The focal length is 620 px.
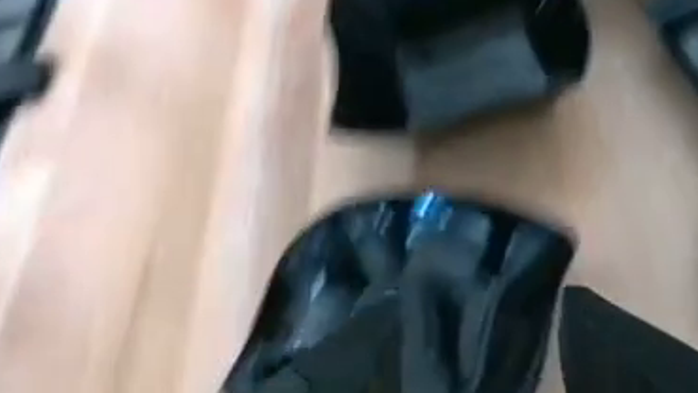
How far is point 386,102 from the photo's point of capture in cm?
22.1

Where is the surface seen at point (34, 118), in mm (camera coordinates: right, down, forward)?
(-161, -41, 339)

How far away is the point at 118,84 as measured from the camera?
0.324m

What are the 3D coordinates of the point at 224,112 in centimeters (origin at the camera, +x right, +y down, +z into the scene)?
(-5.4, -3.7, 28.2)

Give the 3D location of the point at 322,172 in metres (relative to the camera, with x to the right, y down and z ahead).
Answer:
(-0.009, -0.009, 0.241)

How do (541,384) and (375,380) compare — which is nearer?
(375,380)

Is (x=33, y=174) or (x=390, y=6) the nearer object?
(x=390, y=6)

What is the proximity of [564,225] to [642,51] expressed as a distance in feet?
0.241

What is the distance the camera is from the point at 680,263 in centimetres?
17.0

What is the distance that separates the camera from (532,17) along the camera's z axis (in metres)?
0.212

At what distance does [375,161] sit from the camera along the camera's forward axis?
9.20 inches

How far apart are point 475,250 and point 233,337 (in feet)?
0.315

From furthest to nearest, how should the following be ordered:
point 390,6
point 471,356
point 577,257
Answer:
point 390,6 > point 577,257 > point 471,356

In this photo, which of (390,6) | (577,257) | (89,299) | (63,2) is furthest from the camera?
(63,2)

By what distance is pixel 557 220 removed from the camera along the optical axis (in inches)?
7.56

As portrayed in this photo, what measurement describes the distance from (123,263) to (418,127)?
13.5 cm

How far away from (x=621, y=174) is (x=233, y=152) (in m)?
0.156

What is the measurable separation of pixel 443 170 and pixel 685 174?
0.263 ft

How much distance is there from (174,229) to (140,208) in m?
0.024

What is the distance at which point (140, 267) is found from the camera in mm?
255

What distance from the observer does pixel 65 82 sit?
1.129 feet

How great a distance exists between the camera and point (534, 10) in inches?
8.37
